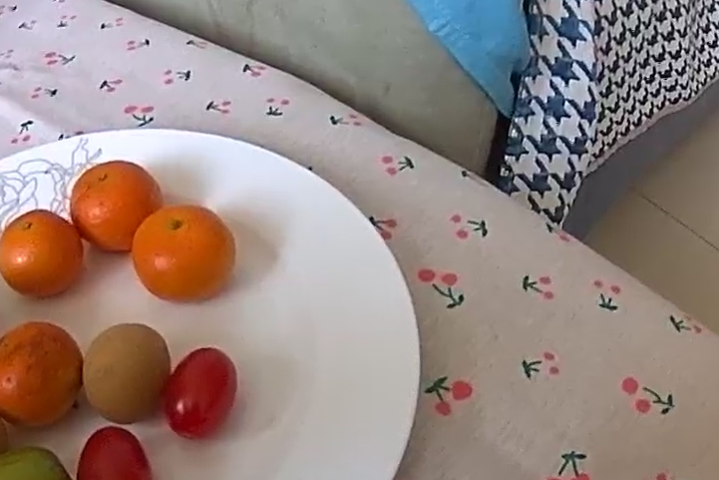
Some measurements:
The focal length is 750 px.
Input: Which of the brown kiwi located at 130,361 or the small red tomato located at 113,465 has the larger y coordinate if y increases upward in the image?
Output: the brown kiwi
Input: Suppose the image is a map with north at the bottom. Is the small red tomato located at 113,465 north of the brown kiwi?
Output: yes
Input: To slide the brown kiwi to the horizontal centre of the photo, which way should it move, left or right?
Output: right
